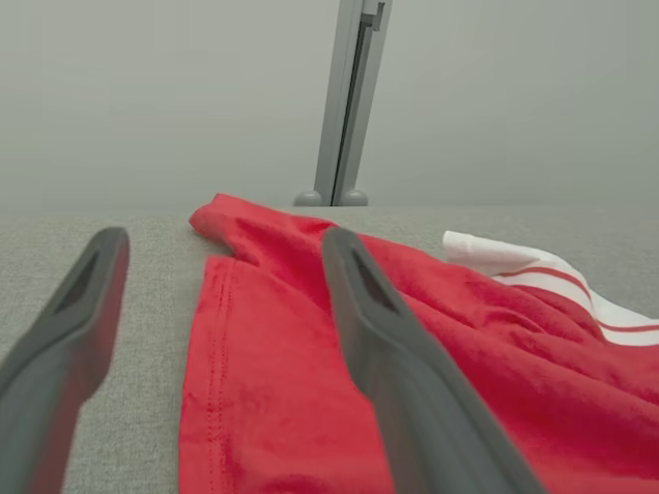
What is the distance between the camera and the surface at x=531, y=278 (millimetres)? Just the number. 289
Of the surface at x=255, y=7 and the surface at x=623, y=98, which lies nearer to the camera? surface at x=255, y=7
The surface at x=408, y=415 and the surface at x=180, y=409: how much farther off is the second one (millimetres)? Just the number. 145
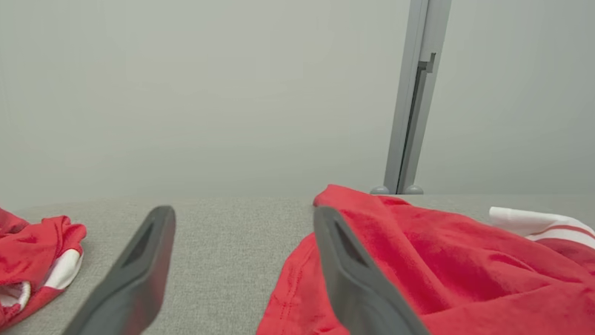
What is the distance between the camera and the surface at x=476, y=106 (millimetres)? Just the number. 732
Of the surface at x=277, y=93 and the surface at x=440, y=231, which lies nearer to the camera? surface at x=440, y=231
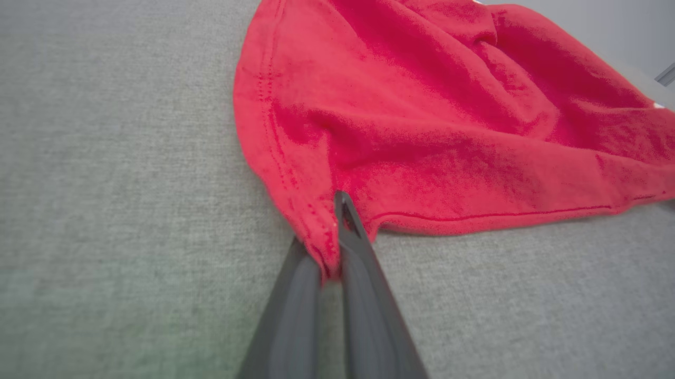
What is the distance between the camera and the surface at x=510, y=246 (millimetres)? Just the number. 116
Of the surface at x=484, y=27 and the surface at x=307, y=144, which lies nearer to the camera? surface at x=307, y=144
